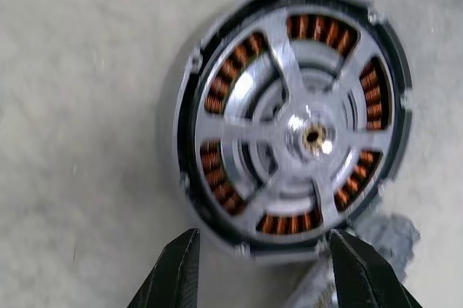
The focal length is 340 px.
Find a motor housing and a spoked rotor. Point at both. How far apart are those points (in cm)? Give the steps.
Motor housing: pixel (192, 157), depth ≈ 11.1 cm
Spoked rotor: pixel (297, 139), depth ≈ 11.5 cm
Gap in the image plane ≈ 3.5 cm
Depth gap = 11.5 − 11.1 = 0.4 cm
Straight-line distance = √(gap in the image plane² + depth gap²) = √(3.5² + 0.4²) = 3.5 cm
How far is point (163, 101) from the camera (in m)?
0.110
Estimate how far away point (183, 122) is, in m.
0.111
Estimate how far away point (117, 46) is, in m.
0.101
